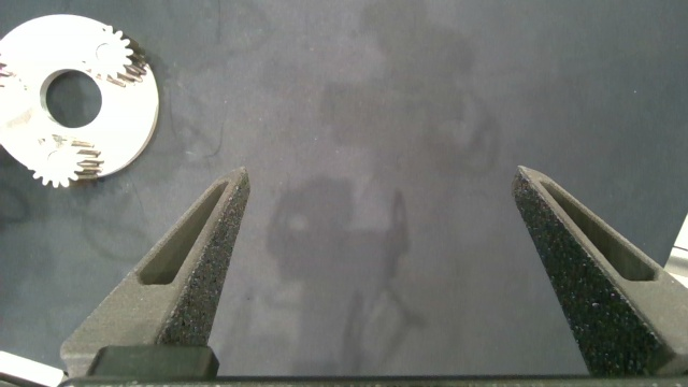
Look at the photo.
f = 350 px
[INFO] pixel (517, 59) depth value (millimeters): 328
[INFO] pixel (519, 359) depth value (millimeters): 346
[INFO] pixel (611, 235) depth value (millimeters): 90
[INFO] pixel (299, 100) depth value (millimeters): 316
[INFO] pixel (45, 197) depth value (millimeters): 305
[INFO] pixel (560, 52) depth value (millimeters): 331
